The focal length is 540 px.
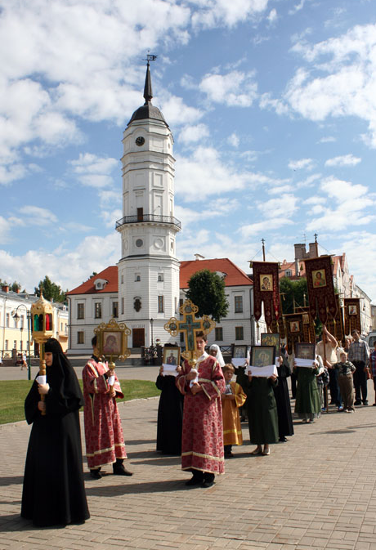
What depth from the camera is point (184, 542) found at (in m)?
5.20

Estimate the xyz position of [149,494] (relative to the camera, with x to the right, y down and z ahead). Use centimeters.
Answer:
(-49, 285, 703)

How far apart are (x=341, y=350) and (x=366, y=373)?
235 cm

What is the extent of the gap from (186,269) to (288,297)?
17096mm

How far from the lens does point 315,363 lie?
12868 millimetres

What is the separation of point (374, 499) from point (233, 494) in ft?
5.60

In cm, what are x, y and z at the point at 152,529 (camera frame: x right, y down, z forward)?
(-37, 263, 562)

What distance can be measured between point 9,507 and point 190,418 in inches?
101

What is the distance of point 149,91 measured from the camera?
216 feet

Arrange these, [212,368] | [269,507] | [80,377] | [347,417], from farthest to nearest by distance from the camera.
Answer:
[80,377] → [347,417] → [212,368] → [269,507]

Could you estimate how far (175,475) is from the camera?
8186mm

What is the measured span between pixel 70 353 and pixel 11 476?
193 ft

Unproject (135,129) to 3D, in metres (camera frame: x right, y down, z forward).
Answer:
(-5.92, -16.34, 59.90)

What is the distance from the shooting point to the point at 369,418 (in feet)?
44.3

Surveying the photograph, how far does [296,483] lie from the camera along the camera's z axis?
7329mm

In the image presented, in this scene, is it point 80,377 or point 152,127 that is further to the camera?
point 152,127

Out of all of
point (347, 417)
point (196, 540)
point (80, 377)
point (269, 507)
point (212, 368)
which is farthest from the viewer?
point (80, 377)

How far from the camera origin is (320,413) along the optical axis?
1466cm

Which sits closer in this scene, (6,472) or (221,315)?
(6,472)

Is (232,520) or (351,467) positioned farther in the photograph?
(351,467)

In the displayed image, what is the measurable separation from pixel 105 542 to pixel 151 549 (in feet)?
1.73

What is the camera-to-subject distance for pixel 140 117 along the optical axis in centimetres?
6033

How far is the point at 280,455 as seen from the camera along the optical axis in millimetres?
9337
